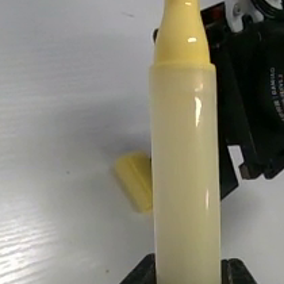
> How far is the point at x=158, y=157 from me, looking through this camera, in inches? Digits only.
4.4
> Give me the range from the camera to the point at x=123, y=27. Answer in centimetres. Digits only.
43.5
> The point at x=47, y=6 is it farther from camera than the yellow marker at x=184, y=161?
yes
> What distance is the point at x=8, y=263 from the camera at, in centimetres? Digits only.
28.9
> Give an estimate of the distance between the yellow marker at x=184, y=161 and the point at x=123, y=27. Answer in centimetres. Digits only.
33.9
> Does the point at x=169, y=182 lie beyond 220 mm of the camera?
no
